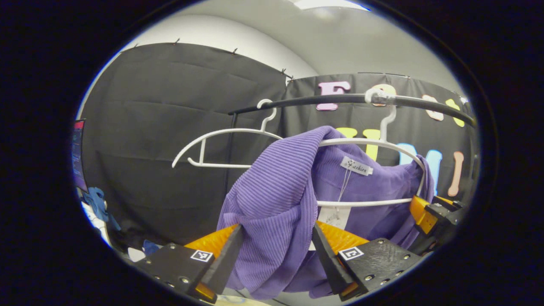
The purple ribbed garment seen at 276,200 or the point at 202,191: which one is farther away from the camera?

point at 202,191

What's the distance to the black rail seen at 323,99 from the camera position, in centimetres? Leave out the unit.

22

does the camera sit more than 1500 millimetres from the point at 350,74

No.

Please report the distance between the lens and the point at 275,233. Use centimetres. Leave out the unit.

11

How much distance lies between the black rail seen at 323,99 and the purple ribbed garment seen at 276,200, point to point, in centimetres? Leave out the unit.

22

